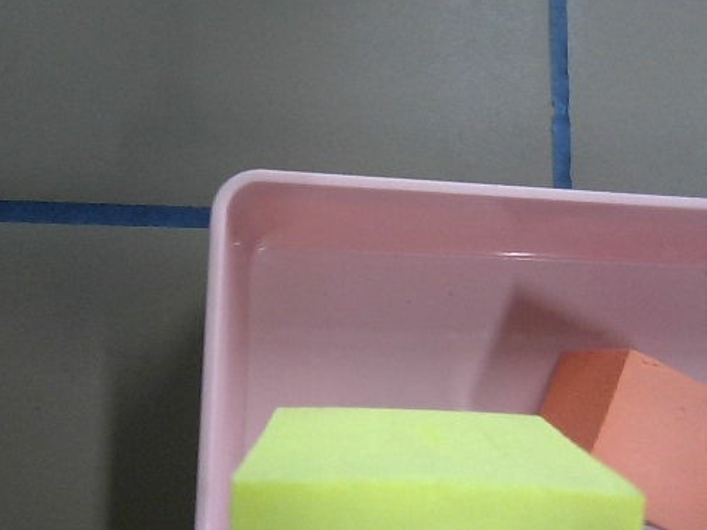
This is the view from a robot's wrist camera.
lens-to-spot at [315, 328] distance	0.321 m.
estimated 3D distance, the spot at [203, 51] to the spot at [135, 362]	0.151 m.
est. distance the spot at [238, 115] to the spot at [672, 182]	0.226 m.
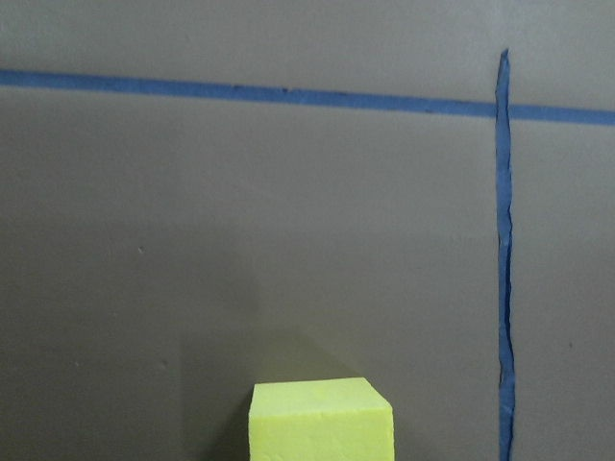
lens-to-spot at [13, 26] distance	0.259 m.
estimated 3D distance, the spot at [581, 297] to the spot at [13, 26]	0.374 m.
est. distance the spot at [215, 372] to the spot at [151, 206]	0.100 m.
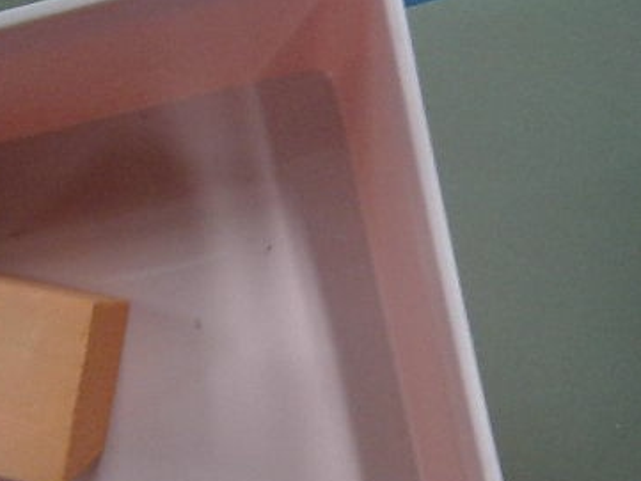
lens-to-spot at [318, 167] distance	0.314 m.
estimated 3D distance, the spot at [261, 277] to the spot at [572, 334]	0.118 m.
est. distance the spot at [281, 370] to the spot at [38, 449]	0.099 m.
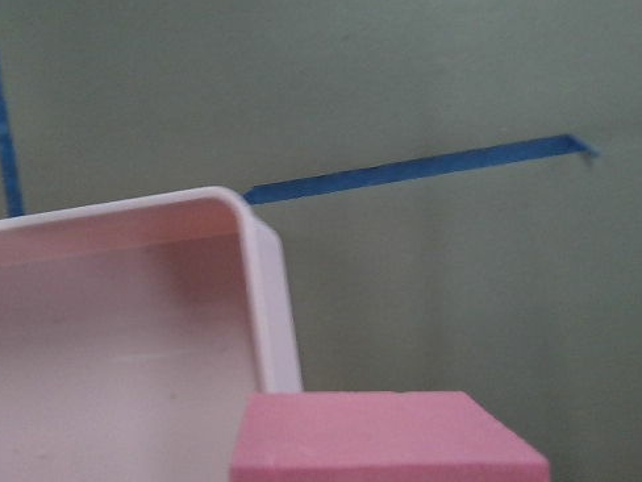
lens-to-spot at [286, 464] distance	0.091 m.
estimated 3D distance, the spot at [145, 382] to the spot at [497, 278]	0.200 m.
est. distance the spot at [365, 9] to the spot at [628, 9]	0.134 m.
